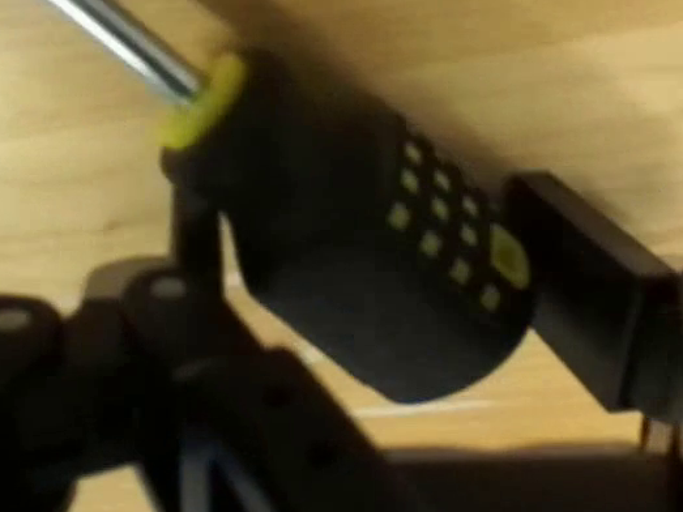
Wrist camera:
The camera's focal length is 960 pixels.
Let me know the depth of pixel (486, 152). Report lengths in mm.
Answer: Estimated at 160 mm.
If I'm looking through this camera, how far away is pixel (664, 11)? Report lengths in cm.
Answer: Maybe 14.4 cm.
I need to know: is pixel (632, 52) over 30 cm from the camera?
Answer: no
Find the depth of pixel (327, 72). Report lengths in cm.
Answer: 14.7 cm, roughly.
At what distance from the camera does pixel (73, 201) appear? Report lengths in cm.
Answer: Around 16.1 cm.
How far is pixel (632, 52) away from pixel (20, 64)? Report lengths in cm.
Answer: Just about 9.3 cm.
